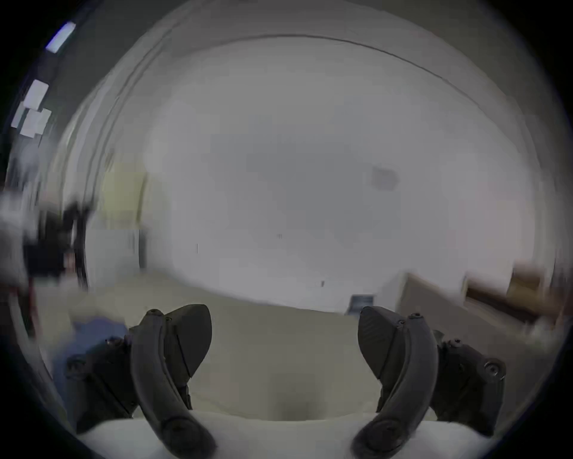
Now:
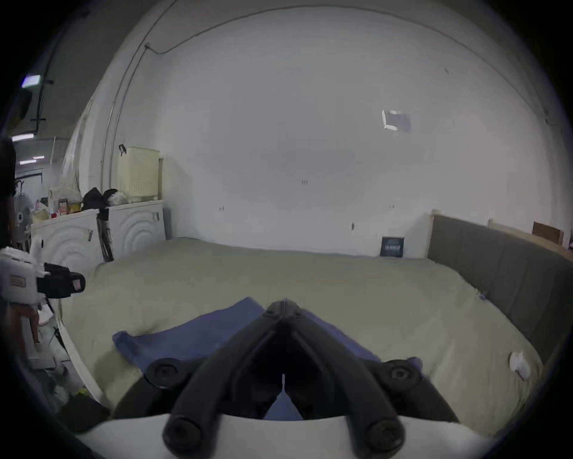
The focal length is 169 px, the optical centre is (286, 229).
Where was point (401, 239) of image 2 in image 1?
[371, 297]
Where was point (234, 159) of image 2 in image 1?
[212, 200]
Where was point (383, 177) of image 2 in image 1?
[360, 237]
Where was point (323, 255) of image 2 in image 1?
[290, 309]
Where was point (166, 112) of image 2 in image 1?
[156, 133]
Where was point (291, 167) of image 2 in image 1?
[267, 219]
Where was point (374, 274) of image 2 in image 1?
[336, 339]
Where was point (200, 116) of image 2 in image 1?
[186, 146]
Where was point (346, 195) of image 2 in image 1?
[319, 253]
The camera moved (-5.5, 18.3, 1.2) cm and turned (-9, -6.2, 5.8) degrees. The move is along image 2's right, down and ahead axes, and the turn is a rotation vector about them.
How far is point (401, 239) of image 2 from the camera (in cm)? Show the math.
Same point in image 1: (371, 297)
Lens distortion: too large to triangulate
Depth by eye: about 102.5 cm
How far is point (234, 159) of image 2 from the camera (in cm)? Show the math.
Same point in image 1: (212, 200)
Lens distortion: too large to triangulate
Depth by eye: about 118.0 cm
